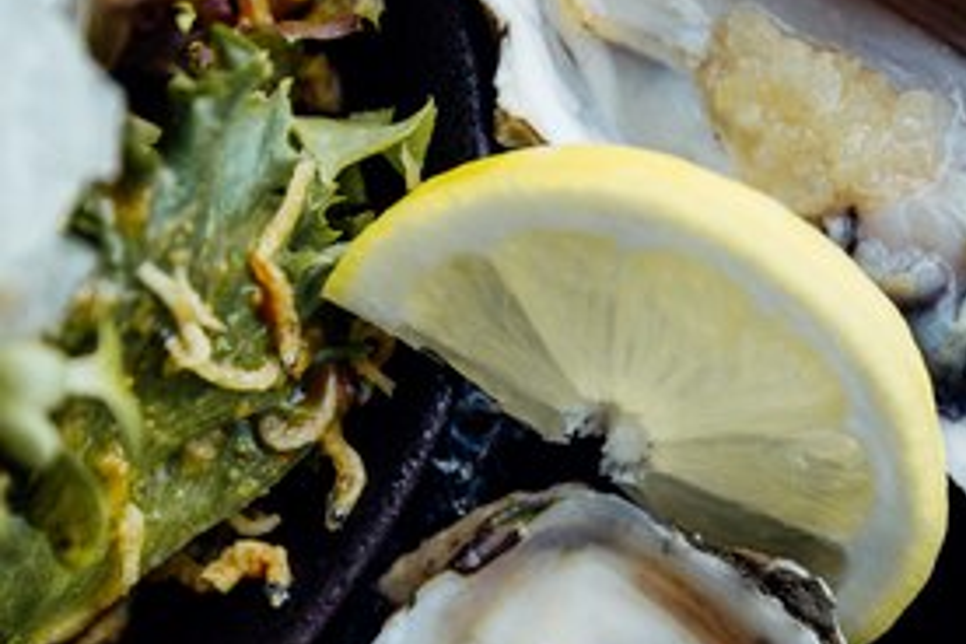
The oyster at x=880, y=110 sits 0.421 metres from the camera.
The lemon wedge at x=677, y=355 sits 0.392 metres from the camera.
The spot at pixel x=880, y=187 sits 0.419 metres from the camera.
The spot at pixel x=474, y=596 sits 0.412 metres from the camera.
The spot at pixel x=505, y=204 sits 0.380 metres from the camera.
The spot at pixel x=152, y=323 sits 0.374 metres from the camera.
